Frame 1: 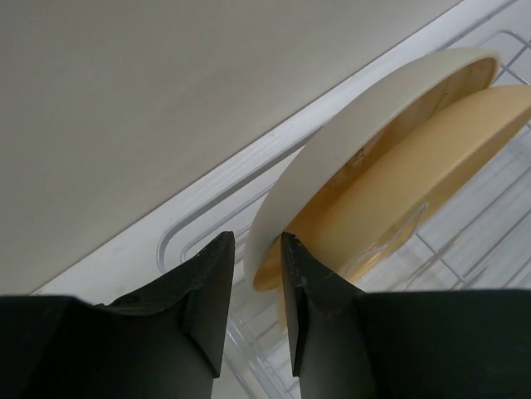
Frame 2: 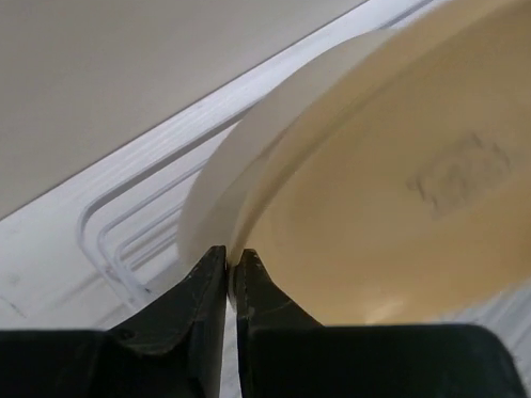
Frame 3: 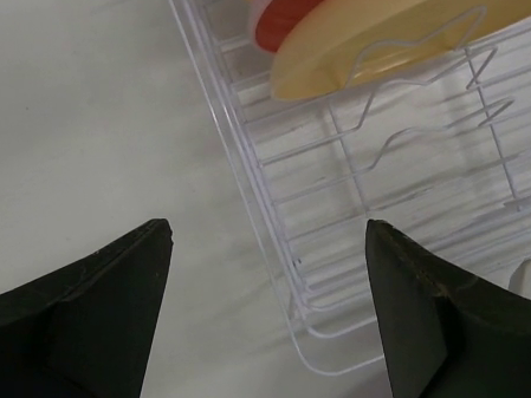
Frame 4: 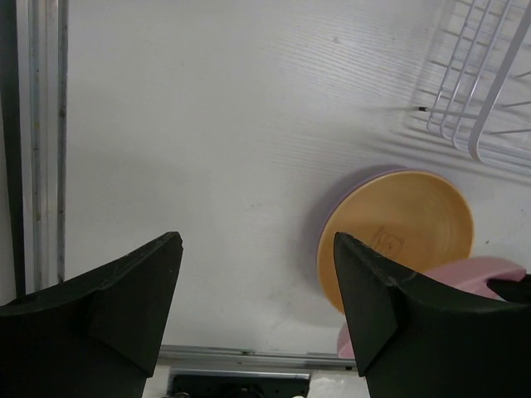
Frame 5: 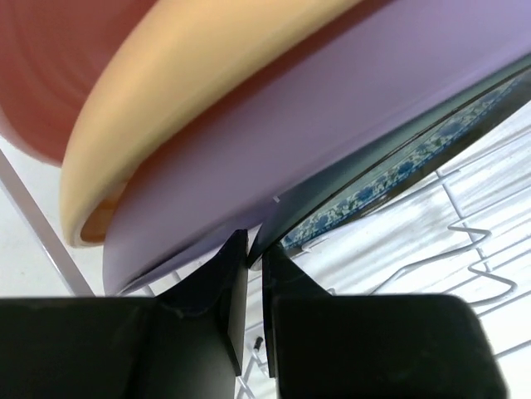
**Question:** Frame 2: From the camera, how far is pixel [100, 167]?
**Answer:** About 0.344 metres

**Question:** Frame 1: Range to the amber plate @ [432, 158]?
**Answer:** About 0.119 metres

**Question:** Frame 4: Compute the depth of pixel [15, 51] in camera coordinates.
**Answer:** About 0.306 metres

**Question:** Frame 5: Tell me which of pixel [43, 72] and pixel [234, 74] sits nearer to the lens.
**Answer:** Pixel [234, 74]

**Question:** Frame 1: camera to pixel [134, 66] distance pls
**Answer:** About 0.188 metres

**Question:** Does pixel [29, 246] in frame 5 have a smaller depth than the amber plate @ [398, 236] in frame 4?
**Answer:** Yep

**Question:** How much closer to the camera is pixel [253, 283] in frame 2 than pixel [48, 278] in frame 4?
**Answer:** 0.274 metres

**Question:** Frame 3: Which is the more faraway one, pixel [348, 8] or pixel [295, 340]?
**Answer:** Pixel [295, 340]

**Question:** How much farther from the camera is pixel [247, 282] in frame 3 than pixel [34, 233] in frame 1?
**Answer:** 0.130 metres

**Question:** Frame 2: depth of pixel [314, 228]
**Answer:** About 0.179 metres

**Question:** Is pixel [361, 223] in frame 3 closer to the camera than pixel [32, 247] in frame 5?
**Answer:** Nope

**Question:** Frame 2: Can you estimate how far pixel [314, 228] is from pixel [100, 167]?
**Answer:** About 0.232 metres

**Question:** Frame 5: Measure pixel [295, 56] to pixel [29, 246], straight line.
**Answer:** About 0.281 metres

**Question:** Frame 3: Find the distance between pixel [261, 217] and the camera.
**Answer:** About 0.358 metres

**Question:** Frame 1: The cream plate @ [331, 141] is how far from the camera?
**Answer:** About 0.131 metres

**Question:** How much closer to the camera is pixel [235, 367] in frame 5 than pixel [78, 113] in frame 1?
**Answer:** 0.098 metres

